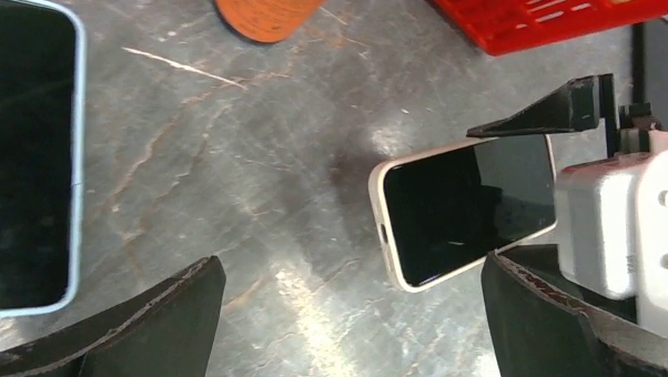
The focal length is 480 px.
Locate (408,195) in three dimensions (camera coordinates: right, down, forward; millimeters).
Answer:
(42, 4, 264)

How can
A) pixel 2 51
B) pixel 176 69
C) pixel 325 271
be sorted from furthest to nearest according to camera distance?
pixel 325 271
pixel 176 69
pixel 2 51

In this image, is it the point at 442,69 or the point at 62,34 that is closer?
the point at 62,34

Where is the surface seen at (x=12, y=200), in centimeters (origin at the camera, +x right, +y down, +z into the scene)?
(-14.9, 0.6, 22.9)

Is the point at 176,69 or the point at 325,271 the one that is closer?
the point at 176,69

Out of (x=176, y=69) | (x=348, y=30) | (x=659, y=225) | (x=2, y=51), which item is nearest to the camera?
(x=659, y=225)

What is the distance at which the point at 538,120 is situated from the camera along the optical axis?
0.775 ft

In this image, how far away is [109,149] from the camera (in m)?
0.26

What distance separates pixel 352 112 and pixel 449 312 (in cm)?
16.5

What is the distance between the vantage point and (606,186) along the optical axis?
137 millimetres

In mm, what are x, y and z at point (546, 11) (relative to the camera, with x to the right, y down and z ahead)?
(139, -116, 310)

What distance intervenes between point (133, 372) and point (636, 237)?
0.14m

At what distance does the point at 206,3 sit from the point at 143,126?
8.5 centimetres

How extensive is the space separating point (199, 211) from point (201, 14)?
0.12 m

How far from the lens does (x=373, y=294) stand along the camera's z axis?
1.067 ft

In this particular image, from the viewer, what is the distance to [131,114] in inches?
10.50

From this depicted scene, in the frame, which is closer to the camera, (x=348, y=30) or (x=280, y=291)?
(x=280, y=291)

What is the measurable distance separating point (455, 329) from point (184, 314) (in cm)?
28.4

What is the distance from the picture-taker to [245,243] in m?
0.29

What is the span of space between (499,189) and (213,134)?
17.9 cm

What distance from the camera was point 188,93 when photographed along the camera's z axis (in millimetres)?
282

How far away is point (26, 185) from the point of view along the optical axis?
232mm

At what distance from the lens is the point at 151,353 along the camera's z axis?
0.314 ft
